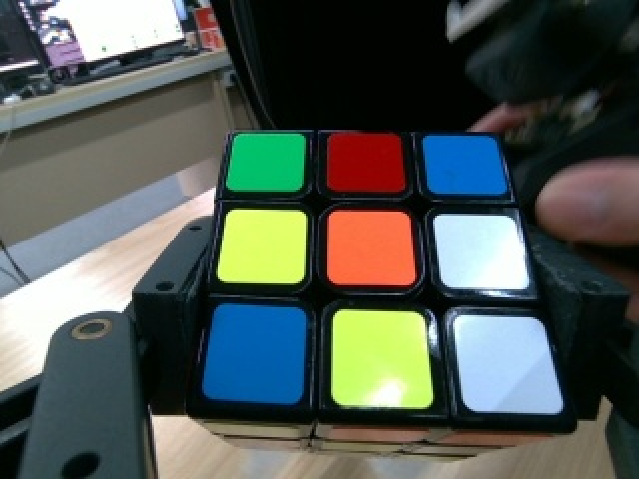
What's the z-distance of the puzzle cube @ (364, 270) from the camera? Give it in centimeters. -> 8.0
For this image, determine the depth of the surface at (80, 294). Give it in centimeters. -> 42.4
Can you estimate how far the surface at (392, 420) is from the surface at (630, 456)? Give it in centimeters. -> 3.4
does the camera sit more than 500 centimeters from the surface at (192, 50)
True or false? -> false
